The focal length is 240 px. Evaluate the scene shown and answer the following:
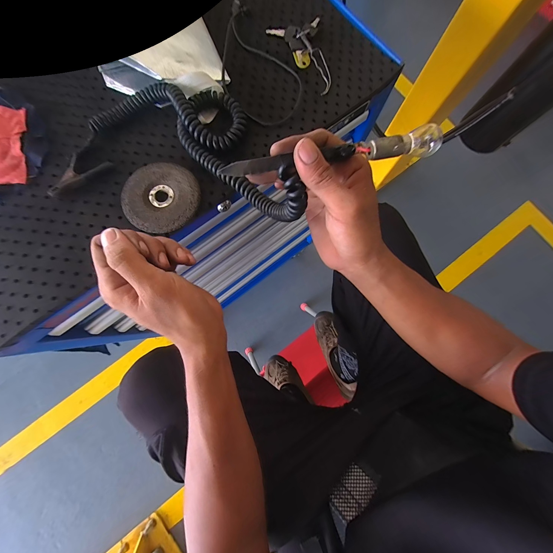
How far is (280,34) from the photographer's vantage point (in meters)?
0.38

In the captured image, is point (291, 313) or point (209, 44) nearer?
point (209, 44)

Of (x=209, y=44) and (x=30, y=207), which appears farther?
(x=209, y=44)

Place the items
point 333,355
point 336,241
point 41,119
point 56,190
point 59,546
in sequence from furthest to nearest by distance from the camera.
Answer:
point 59,546
point 333,355
point 41,119
point 56,190
point 336,241

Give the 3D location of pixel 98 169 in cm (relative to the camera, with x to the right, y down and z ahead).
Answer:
(-23.3, -14.0, 32.1)

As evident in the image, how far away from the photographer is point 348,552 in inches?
11.07

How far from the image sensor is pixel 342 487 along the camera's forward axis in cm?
33.1

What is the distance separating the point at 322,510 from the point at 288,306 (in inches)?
36.83

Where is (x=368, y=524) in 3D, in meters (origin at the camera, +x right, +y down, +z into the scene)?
(0.112, 0.298, 0.287)

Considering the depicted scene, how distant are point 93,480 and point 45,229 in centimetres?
131.7

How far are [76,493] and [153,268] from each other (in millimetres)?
1505

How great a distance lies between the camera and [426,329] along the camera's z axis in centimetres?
29.3

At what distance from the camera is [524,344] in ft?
0.98

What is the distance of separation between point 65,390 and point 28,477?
1.169 feet

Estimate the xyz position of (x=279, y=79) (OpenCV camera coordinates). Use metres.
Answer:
(0.005, -0.293, 0.365)

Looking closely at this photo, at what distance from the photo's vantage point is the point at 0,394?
1.06 m

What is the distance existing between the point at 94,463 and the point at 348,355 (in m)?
1.26

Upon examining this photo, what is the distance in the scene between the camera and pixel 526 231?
4.639 ft

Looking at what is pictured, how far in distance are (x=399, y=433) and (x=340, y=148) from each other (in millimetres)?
371

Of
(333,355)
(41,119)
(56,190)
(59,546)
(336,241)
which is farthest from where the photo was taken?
(59,546)

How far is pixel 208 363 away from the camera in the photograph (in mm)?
235

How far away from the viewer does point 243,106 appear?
13.93 inches

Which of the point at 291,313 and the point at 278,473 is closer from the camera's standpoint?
the point at 278,473
